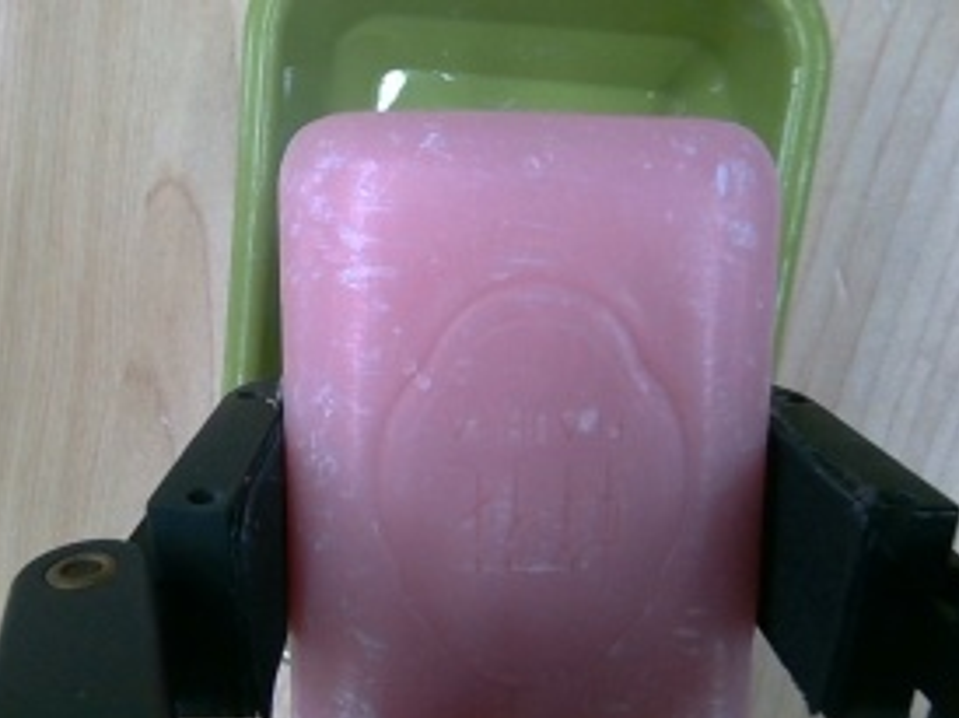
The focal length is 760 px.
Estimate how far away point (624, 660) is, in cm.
7.6
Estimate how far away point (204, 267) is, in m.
0.161
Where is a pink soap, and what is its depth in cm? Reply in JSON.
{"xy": [530, 253], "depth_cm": 7.0}
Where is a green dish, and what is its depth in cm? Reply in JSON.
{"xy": [726, 61], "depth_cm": 12.2}
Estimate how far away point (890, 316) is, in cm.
15.1
